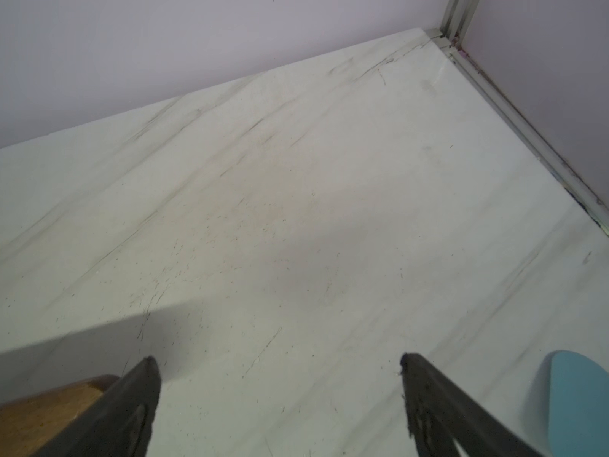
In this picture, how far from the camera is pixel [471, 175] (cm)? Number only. 32.1
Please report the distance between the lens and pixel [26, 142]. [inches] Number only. 15.6
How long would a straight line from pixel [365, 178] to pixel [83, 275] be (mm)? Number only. 363
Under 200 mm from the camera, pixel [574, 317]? no
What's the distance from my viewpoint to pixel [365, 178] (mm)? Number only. 327
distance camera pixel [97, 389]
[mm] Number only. 158
